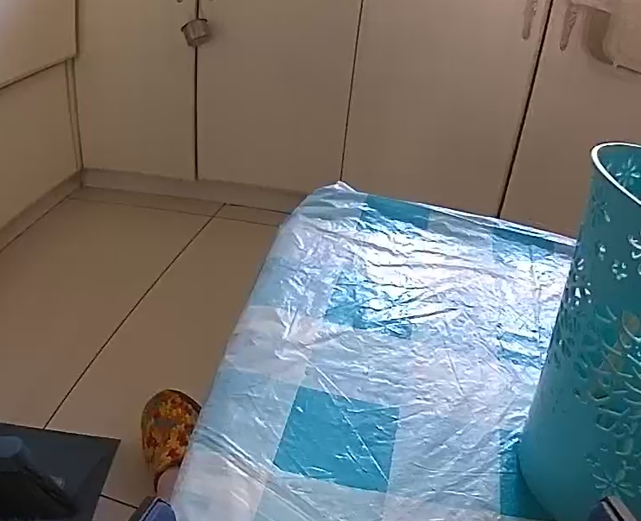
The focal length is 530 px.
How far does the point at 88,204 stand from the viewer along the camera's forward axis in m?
1.353

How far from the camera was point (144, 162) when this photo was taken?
1.337m

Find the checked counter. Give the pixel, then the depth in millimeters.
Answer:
(347, 398), 276 millimeters

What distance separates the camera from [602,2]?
2.567ft

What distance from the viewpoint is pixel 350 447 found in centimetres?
24.8

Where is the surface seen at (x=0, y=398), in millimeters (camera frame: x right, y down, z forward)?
(-572, 213, 793)

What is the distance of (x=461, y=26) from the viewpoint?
0.982 meters

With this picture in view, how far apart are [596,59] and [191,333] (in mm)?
960

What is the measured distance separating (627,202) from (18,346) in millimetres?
1028

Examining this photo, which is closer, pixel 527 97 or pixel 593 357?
pixel 593 357

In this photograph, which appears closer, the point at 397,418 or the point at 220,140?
the point at 397,418

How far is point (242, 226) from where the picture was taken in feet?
4.211

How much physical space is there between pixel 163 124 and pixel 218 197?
23.7 centimetres

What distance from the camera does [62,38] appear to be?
3.699ft

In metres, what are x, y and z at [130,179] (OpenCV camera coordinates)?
(-0.515, -0.234, 1.378)

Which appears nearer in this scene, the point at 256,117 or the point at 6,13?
the point at 6,13

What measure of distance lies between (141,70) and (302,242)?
1012 millimetres

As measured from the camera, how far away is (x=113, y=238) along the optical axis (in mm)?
1219
